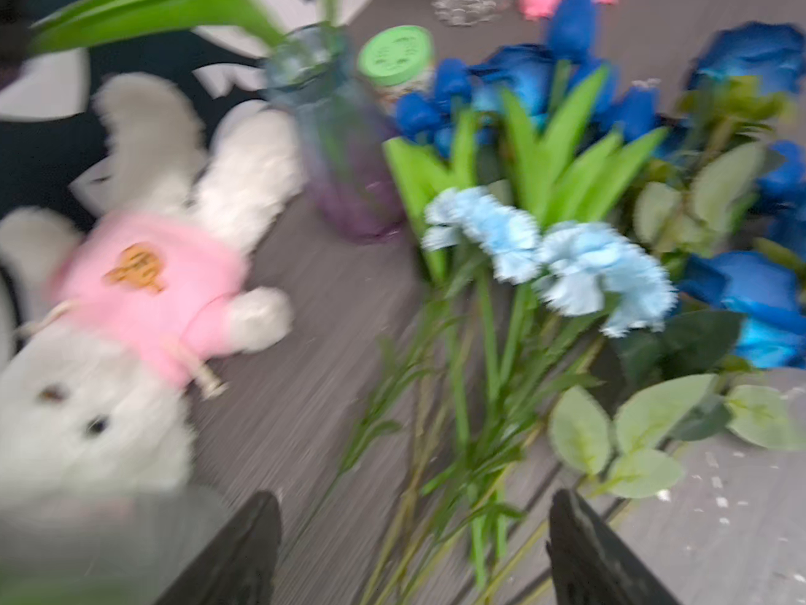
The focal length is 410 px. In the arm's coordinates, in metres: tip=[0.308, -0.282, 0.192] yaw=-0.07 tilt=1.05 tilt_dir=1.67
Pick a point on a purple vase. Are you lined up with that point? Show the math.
Purple vase: pixel (343, 125)
Spot straight below the gripper: (489, 540)
Gap right in the image ≈ -0.059 m
Gap up in the image ≈ 0.218 m
Image right, in the arm's axes = (cos(yaw), sin(yaw)) = (cos(-0.07), sin(-0.07)) = (0.998, -0.070)
Image up, in the arm's axes = (-sin(yaw), cos(yaw)) = (0.070, 0.998)
Move = gap right * image right + gap up * image up = -0.059 * (0.998, -0.070) + 0.218 * (0.070, 0.998) = (-0.044, 0.222) m
New position = tip + move = (0.308, -0.282) + (-0.044, 0.222) = (0.264, -0.060) m
Distance to move = sqrt((-0.044)^2 + 0.222^2) = 0.226 m
Lined up (within 0.02 m)? 0.226 >= 0.02, so no
